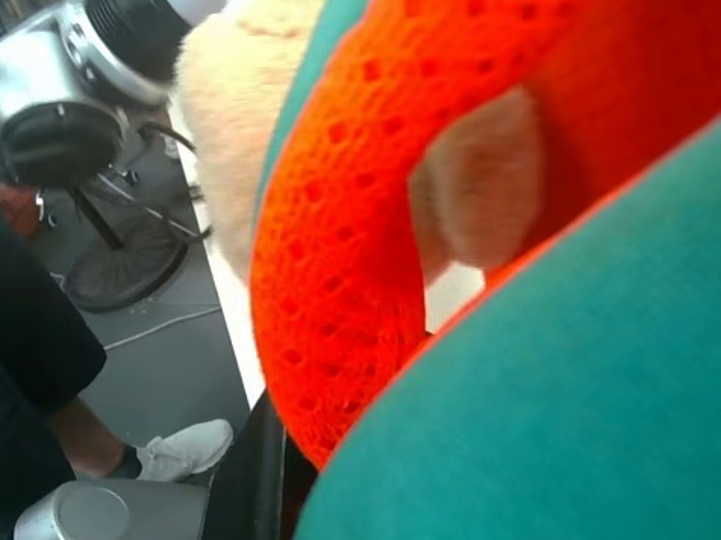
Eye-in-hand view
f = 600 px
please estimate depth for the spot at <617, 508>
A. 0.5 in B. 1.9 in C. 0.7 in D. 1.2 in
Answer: B
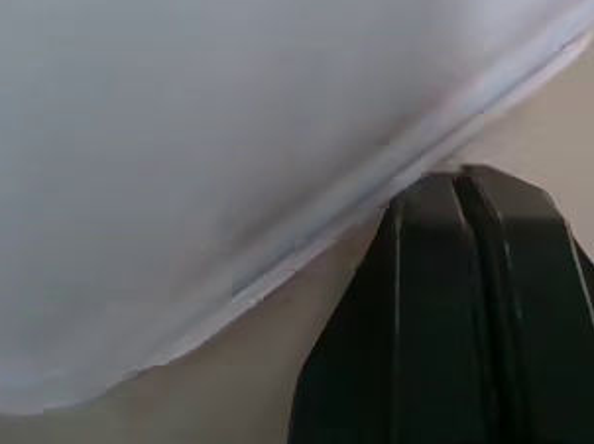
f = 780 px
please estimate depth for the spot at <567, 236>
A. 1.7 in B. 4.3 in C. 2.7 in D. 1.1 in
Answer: C
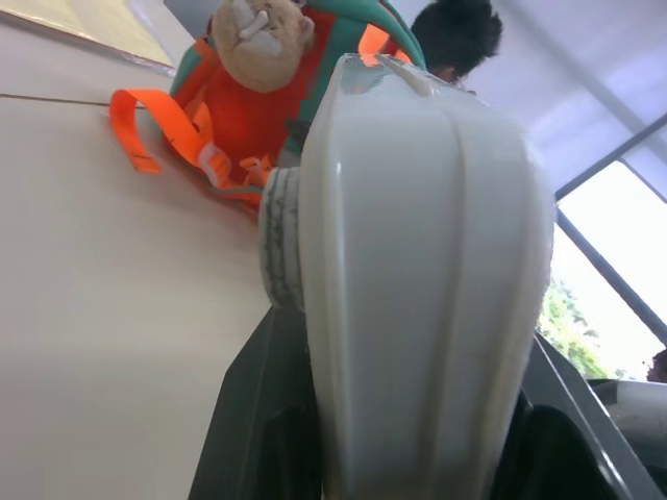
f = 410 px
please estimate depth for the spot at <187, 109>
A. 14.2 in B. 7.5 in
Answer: A
